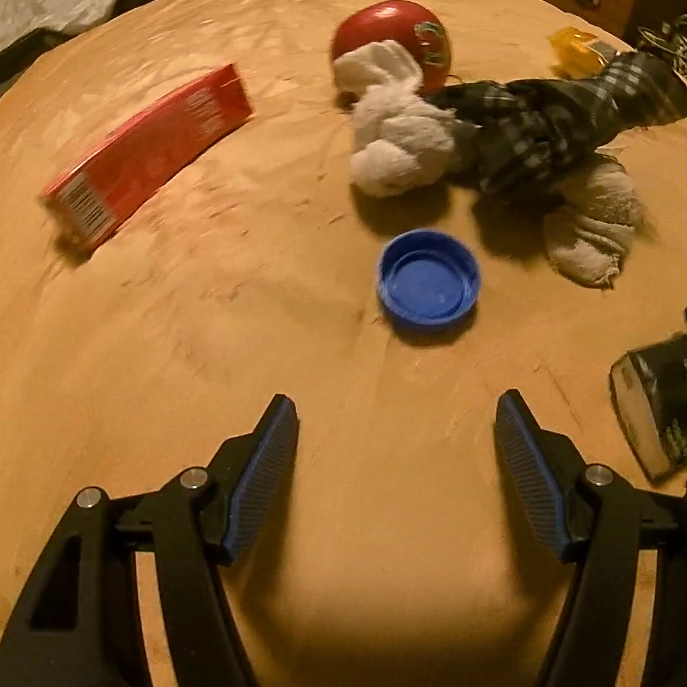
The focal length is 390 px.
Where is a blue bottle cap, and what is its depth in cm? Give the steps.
Position in the image: (429, 286)
Edge pixels: (377, 277), (480, 284)
Apparent span = sqrt((480 - 377)^2 + (284 - 277)^2) = 103 px
Actual span: about 3.7 cm
Depth = focal length * actual span / apparent span = 390 * 3.7 / 103 = 14.0 cm
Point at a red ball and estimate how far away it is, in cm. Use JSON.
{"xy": [395, 40], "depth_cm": 17.1}
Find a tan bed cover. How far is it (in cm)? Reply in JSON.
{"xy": [80, 370], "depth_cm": 11.4}
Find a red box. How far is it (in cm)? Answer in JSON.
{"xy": [149, 150], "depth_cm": 15.3}
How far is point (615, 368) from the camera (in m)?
0.124
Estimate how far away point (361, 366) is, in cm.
12.5
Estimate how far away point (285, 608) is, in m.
0.081
